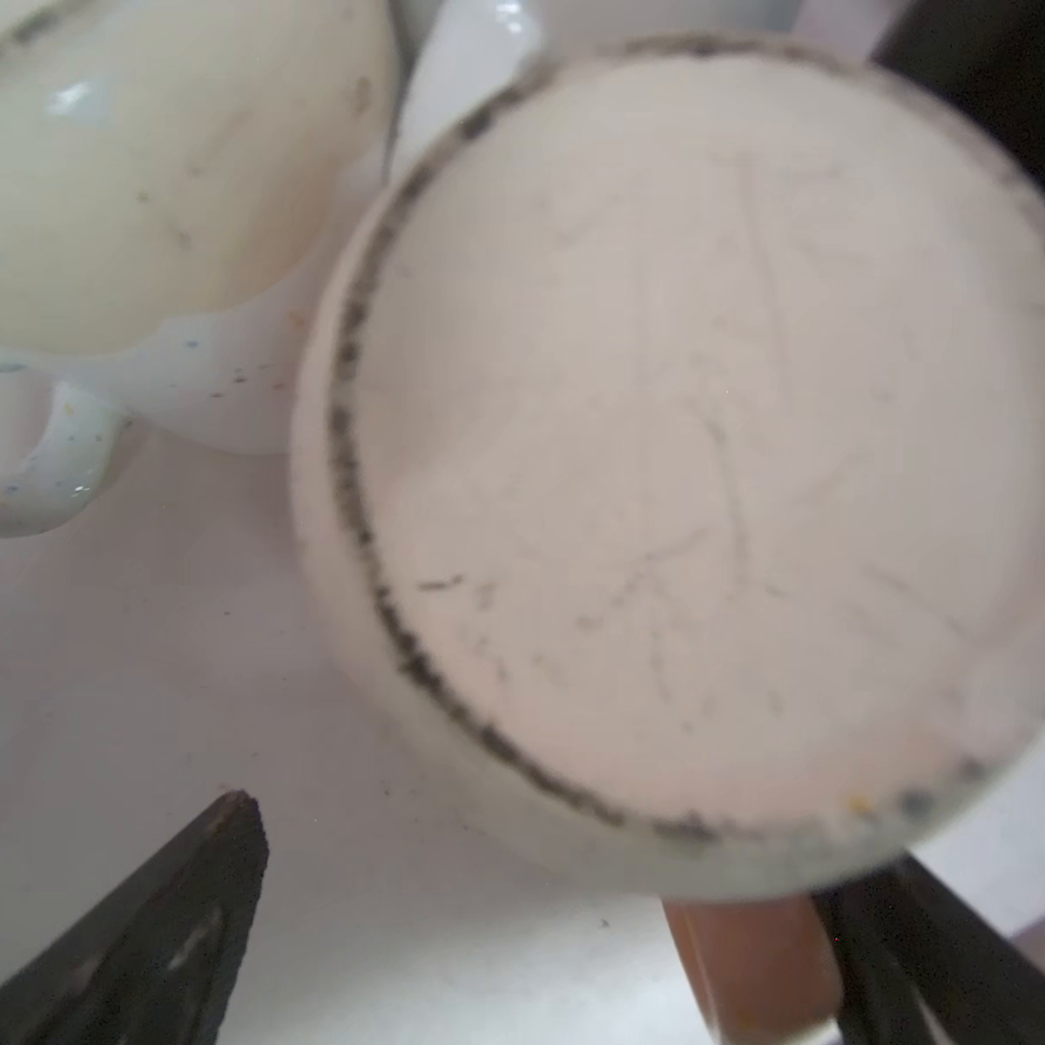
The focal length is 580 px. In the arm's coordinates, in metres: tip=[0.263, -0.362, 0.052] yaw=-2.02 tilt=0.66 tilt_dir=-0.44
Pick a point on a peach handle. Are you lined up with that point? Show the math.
Peach handle: at (744, 967)
Going straight down, the gripper lands at: (518, 772)
Error right in the image ≈ 0.030 m
Error up in the image ≈ -0.011 m
Image right, in the arm's axes = (cos(yaw), sin(yaw)) = (cos(-2.02), sin(-2.02)) = (-0.434, -0.901)
Image up, in the arm's axes = (-sin(yaw), cos(yaw)) = (0.901, -0.434)
Move = error right · image right + error up · image up = 0.030 · (-0.434, -0.901) + (-0.011) · (0.901, -0.434) = (-0.023, -0.022) m
Goal = tip + move = (0.263, -0.362) + (-0.023, -0.022) = (0.240, -0.384) m
Distance to move = √((-0.023)² + (-0.022)²) = 0.032 m
Lined up (within 0.02 m)? 0.032 ≥ 0.02, so no
